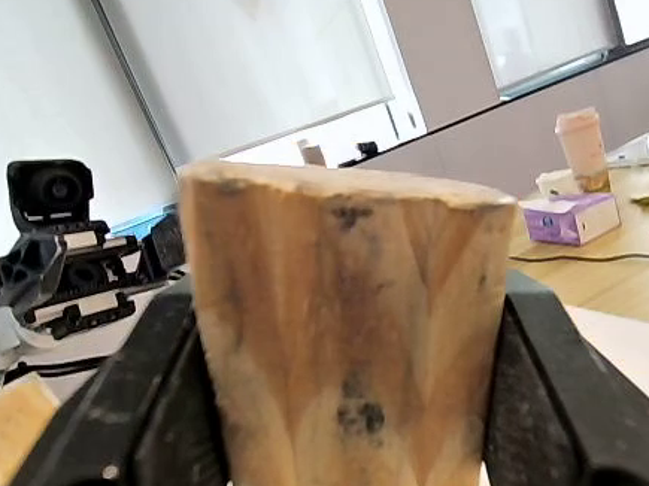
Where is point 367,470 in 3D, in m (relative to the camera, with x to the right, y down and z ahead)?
(0.007, 0.034, 0.067)

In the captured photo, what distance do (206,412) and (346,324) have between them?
24mm

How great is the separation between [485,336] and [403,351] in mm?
13

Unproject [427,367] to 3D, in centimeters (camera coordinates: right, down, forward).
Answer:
(1.5, 1.8, 6.4)

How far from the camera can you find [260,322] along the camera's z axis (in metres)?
0.063

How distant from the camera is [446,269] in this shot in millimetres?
60

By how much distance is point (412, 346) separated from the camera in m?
0.063

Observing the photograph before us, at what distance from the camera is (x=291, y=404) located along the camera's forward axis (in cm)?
6.5

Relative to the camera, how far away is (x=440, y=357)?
64 mm

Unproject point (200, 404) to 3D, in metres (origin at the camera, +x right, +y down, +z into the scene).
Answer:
(-0.017, 0.022, 0.064)

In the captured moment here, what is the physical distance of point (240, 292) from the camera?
62mm

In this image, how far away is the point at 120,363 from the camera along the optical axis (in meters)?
0.061

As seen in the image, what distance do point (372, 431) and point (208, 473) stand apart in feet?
0.079

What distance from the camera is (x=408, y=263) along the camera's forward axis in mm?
59

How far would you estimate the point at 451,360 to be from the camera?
6.4cm

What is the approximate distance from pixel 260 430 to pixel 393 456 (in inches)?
0.80

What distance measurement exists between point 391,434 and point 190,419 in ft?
0.094

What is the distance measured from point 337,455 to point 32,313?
0.282 metres
